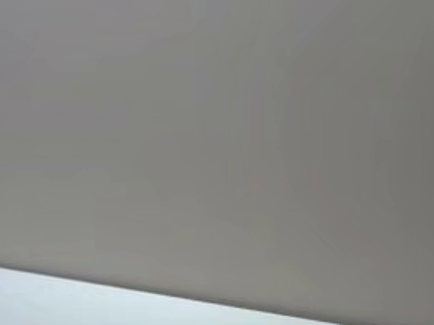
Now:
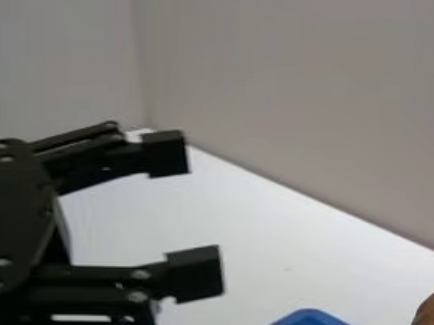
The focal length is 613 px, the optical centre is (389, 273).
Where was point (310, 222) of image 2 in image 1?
[60, 299]
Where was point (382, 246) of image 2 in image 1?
[140, 306]
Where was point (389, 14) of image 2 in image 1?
[100, 88]
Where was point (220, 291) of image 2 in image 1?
out of view
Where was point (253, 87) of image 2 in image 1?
out of view
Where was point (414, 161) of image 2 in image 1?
[155, 220]
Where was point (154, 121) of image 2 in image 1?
out of view
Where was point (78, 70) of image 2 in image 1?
out of view
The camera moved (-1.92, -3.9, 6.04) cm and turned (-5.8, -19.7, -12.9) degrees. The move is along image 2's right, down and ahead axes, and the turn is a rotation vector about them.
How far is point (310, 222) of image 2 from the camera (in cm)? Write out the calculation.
Match in image 1: (60, 299)
Lens distortion: small
Corrected for the turn = (60, 299) rotated by (5.8, 19.7, 12.9) degrees = (303, 193)
Parallax in y = 193 - 222 = -29 px
Pixels from centre = 193 - 273 = -80 px
Depth = (focal length * move down - pixels from centre * move ahead) / parallax = (613 * (-3.9) - (-80) * 6.04) / (-29) = (-2390.7 - (-483.2)) / (-29) = -1907.5 / (-29) = 65.8 cm
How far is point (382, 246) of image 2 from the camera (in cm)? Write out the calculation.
Match in image 1: (140, 306)
Lens distortion: small
Corrected for the turn = (140, 306) rotated by (5.8, 19.7, 12.9) degrees = (367, 214)
Parallax in y = 214 - 246 = -32 px
Pixels from centre = 214 - 273 = -59 px
Depth = (focal length * move down - pixels from centre * move ahead) / parallax = (613 * (-3.9) - (-59) * 6.04) / (-32) = (-2390.7 - (-356.36)) / (-32) = -2034.34 / (-32) = 63.6 cm
